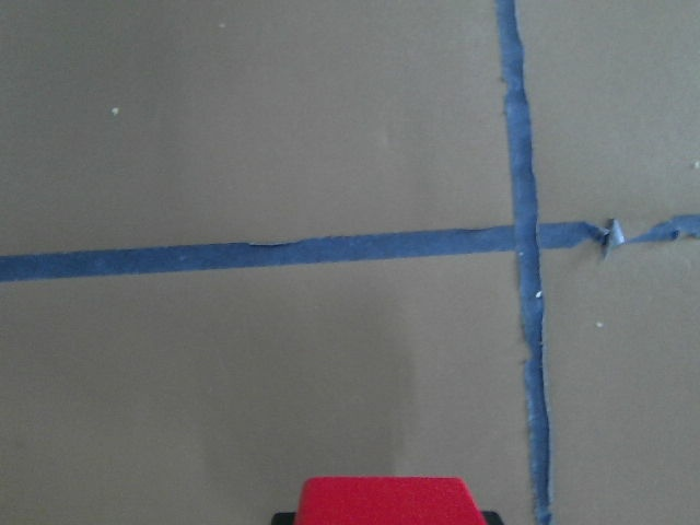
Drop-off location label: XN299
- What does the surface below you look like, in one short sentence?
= It is a flat, brownish-grey surface with a few small pale specks.
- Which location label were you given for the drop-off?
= XN299
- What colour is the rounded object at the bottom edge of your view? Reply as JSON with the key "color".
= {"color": "red"}
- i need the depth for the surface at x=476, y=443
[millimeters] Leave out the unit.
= 198
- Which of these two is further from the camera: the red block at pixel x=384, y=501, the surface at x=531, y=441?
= surface at x=531, y=441
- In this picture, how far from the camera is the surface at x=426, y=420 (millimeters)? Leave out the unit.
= 198
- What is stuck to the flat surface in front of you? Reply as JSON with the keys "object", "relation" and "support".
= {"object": "strips of blue tape", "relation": "on", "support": "flat surface"}
